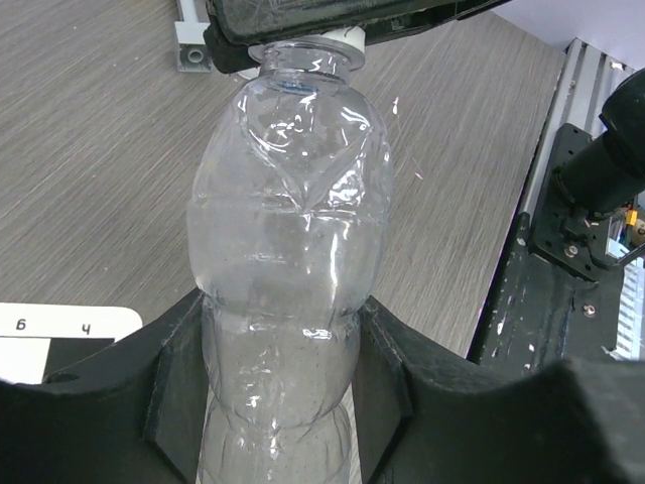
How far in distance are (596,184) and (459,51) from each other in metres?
0.233

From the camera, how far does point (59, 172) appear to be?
0.306 m

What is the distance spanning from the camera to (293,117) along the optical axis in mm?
104

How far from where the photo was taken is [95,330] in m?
0.261

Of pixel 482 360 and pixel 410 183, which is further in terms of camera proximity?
pixel 410 183

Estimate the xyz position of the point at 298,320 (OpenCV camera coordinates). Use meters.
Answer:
(-0.006, 0.018, 0.102)

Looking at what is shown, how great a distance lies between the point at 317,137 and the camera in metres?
0.105

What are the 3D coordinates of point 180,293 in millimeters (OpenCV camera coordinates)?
(-97, 36, 291)

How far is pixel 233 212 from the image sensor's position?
99mm

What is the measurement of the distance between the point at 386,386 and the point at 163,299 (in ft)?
0.763

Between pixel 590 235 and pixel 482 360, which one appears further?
pixel 590 235

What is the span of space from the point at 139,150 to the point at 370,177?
283 mm

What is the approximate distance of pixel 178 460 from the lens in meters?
0.093

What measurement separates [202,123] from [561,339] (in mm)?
350

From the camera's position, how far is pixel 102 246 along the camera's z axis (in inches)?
11.40

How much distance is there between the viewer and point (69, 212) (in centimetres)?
29.4

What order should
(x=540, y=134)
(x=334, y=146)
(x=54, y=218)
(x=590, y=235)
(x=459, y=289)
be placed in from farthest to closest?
(x=540, y=134)
(x=590, y=235)
(x=459, y=289)
(x=54, y=218)
(x=334, y=146)
